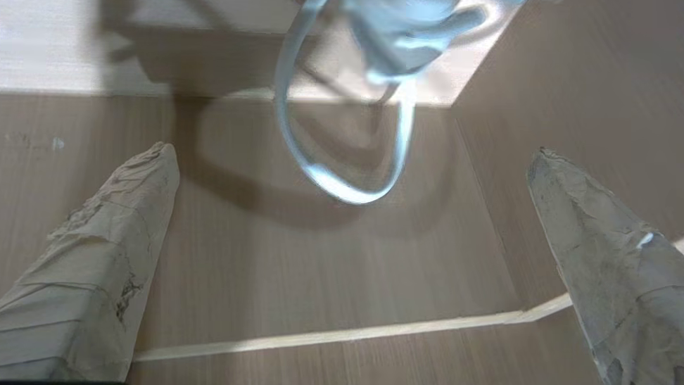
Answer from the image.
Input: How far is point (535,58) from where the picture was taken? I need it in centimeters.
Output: 18.7
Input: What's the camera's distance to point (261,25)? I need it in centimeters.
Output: 18.1
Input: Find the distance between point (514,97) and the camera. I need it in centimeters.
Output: 19.9
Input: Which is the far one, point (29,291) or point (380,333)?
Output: point (380,333)
